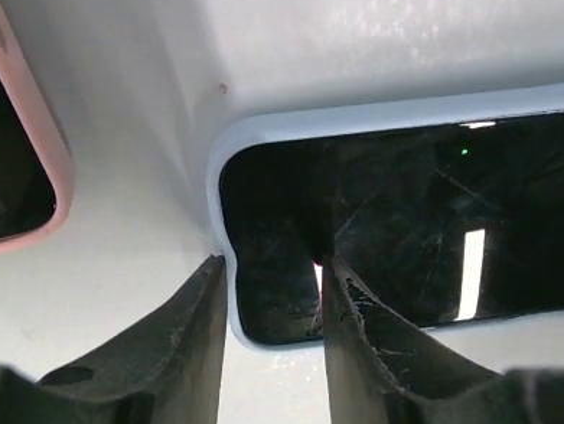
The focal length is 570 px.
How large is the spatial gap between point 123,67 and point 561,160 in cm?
11.1

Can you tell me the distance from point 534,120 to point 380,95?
3.8cm

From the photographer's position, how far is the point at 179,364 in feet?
0.259

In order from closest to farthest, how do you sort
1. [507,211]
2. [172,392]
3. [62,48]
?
[172,392] < [62,48] < [507,211]

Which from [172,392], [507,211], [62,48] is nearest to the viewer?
[172,392]

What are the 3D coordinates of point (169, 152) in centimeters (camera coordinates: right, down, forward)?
(-2.9, -1.6, 14.3)

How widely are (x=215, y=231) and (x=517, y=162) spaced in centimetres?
7.8

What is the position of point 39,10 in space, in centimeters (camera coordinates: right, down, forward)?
(-5.2, -4.4, 11.9)

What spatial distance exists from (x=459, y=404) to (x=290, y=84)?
105mm

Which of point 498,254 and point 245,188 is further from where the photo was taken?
point 498,254

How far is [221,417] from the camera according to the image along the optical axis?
0.206 m

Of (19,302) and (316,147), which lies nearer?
(316,147)

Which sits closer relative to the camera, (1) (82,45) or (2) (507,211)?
(1) (82,45)

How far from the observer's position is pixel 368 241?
0.150 m

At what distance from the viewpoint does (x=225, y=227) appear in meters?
0.142

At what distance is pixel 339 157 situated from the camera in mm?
134

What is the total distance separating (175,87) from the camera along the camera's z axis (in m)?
0.133

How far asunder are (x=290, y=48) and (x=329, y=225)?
0.150 feet

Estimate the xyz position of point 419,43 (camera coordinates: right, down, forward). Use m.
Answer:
(0.033, -0.041, 0.135)

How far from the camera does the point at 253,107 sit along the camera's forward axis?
13.9cm

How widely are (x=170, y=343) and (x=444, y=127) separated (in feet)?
0.273

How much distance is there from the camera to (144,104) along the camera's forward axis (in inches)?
5.30

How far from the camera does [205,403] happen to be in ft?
0.300
